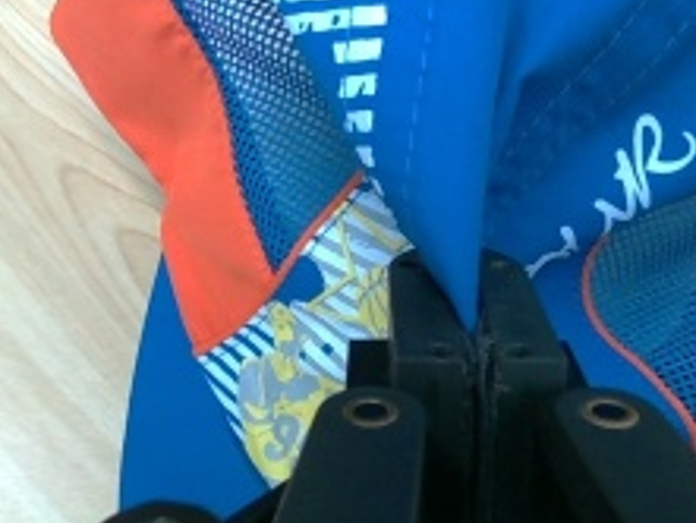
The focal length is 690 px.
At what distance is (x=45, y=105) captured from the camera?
229 mm

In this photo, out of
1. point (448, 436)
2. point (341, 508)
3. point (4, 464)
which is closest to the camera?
point (341, 508)

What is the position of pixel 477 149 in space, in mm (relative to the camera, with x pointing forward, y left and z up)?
(89, -17, 15)

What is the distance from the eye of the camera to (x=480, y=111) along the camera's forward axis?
0.292ft

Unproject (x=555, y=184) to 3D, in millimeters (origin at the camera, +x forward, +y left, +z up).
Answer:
(123, -38, 14)

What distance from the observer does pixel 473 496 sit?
0.271 feet

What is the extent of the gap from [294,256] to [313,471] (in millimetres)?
78

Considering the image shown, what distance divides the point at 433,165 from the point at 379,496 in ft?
0.152

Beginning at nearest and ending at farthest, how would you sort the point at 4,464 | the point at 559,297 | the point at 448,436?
1. the point at 448,436
2. the point at 559,297
3. the point at 4,464

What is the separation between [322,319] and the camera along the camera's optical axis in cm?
13.5

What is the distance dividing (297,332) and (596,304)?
0.203ft

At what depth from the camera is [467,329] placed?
0.290 feet

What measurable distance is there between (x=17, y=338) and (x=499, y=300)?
17.9 cm

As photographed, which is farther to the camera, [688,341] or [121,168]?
[121,168]

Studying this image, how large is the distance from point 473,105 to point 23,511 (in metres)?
0.194

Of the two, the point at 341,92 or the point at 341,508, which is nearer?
the point at 341,508

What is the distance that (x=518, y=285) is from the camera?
0.319 ft

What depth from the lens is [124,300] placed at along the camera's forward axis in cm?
21.9

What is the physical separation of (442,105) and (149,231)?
0.496 feet

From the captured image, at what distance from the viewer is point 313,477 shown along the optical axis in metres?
0.062

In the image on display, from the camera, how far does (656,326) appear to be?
14.3cm

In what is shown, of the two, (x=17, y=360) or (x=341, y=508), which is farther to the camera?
(x=17, y=360)

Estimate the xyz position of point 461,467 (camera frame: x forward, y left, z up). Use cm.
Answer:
(8.1, -1.4, -2.5)
